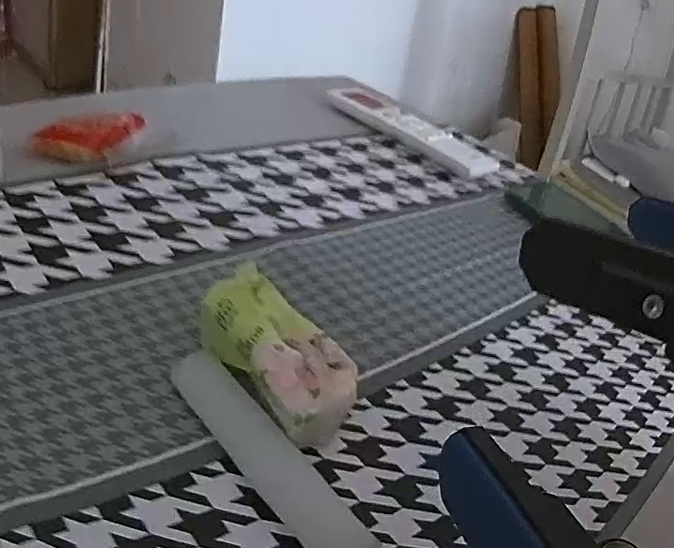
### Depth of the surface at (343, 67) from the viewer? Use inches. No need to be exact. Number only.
65

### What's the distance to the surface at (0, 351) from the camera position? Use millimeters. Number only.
216

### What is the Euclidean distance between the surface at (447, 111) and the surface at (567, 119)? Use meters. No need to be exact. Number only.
0.76

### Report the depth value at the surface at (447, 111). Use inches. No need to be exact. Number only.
83

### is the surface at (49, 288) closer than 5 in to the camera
no

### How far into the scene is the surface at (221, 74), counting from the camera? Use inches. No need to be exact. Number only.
55

